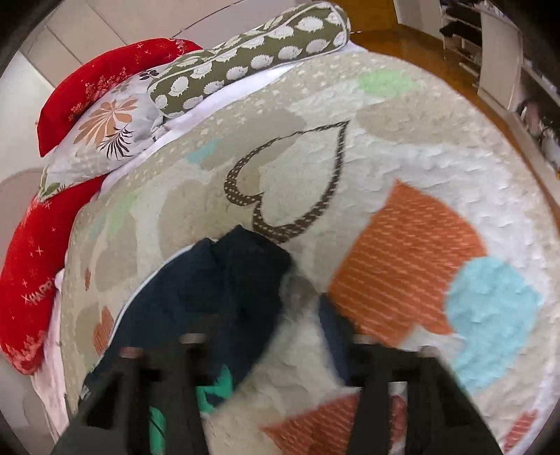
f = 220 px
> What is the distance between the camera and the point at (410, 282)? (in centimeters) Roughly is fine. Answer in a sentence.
In this image, the depth of the point at (410, 282) is roughly 11 centimeters.
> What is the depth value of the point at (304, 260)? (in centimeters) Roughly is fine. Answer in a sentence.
The point at (304, 260) appears at a camera distance of 14 centimeters.
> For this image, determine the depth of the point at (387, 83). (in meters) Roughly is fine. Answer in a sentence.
Along the camera's viewing axis, the point at (387, 83) is 0.18 meters out.
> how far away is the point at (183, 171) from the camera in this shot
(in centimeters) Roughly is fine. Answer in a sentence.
From where the picture was taken, the point at (183, 171) is about 24 centimeters away.
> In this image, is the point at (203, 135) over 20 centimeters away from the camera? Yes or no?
Yes
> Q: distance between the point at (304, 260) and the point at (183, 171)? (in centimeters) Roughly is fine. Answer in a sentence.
Going straight from the point at (304, 260) to the point at (183, 171) covers 20 centimeters.
